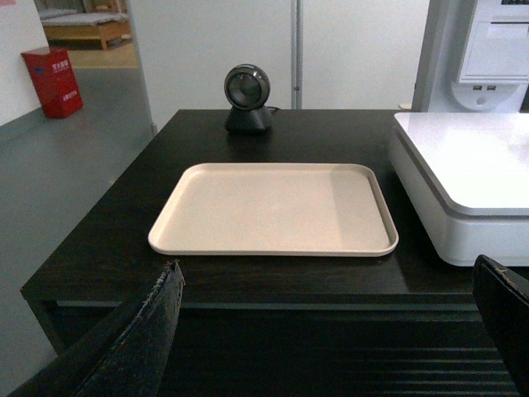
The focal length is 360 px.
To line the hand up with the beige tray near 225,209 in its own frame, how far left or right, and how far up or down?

You'd move 10.3 centimetres left and 20.7 centimetres down.

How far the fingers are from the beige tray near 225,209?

Around 41.4 centimetres, I'd say.

